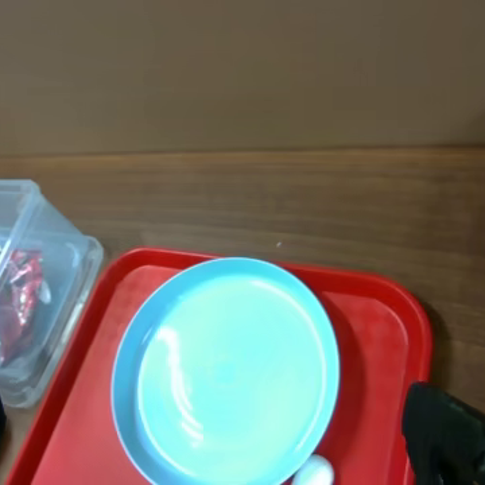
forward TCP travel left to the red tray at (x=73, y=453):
0.19 meters
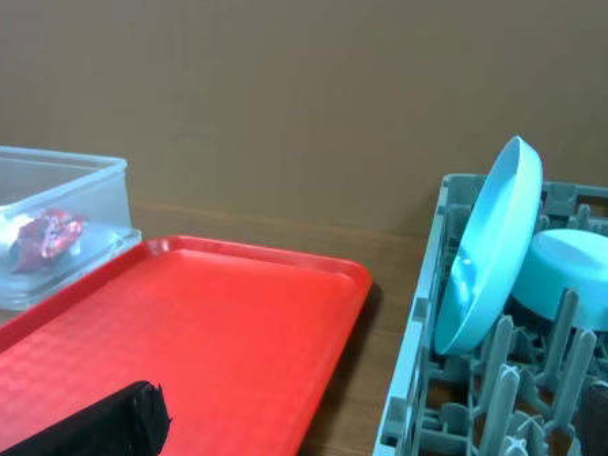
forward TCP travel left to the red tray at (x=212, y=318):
0.29 meters
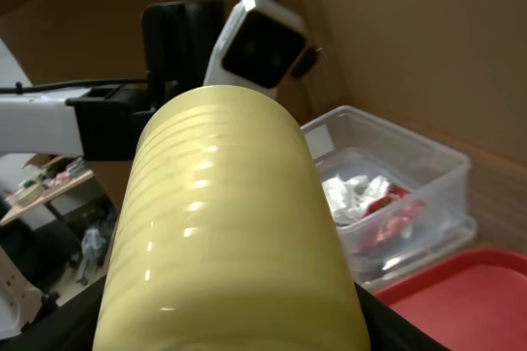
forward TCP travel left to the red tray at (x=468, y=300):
0.19 meters
